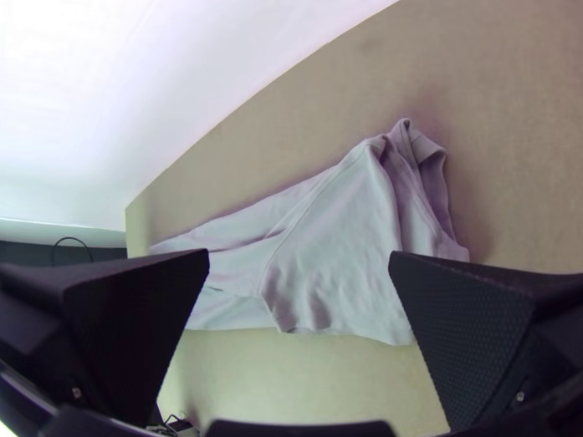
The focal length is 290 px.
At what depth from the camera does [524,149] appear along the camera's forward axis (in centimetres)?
17.8

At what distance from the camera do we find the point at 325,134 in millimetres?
321

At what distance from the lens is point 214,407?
0.49m

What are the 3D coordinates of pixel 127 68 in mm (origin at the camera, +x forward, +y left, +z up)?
(319, 237, 205)

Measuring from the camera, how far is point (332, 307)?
30.9 centimetres

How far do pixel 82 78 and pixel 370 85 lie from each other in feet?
1.33

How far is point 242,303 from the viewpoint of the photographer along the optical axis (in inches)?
16.13

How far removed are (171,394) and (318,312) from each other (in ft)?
2.05

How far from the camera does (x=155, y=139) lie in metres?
0.52

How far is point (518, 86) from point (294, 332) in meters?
0.37

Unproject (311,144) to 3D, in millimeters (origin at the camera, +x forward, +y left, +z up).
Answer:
(335, -24, 88)

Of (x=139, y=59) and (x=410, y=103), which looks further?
(x=139, y=59)

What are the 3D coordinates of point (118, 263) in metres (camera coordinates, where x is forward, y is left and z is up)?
(0.067, 0.047, -0.013)

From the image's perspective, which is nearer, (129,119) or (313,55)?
(313,55)

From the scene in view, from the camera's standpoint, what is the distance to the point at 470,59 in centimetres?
20.3

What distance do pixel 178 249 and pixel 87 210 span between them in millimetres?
612

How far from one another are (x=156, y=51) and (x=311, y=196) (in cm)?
28.1

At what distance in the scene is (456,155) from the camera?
0.729 feet

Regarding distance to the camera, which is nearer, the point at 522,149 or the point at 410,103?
the point at 522,149

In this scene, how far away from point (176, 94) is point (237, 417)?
0.58 meters

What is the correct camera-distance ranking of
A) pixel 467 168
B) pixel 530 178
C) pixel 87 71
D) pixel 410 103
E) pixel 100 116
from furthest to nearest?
1. pixel 100 116
2. pixel 87 71
3. pixel 410 103
4. pixel 467 168
5. pixel 530 178

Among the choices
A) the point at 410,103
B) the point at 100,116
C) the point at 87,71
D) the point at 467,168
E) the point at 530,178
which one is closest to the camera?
the point at 530,178

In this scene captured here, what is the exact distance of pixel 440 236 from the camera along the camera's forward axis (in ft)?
0.70
